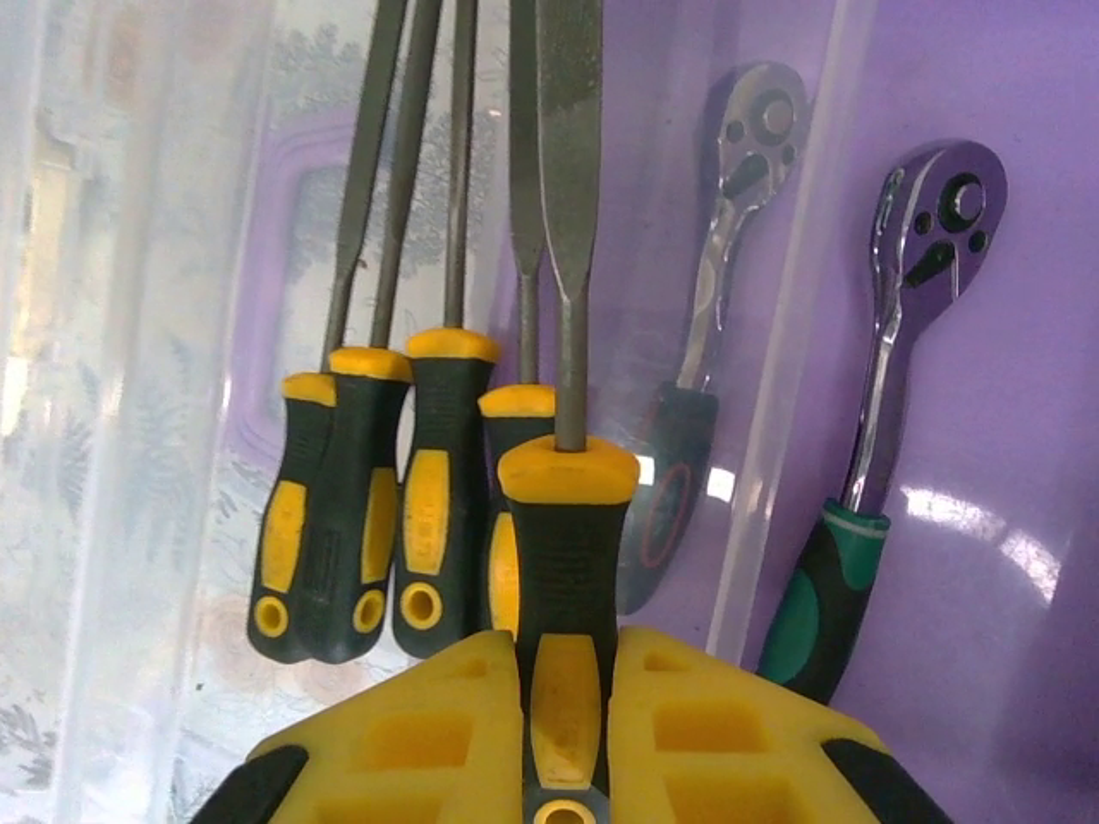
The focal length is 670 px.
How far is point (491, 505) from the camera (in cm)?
12.2
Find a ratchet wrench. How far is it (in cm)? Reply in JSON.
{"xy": [765, 124], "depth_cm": 17.2}
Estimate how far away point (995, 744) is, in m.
0.166
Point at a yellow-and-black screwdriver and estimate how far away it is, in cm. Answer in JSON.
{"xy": [443, 507], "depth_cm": 12.0}
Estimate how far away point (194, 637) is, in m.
0.262
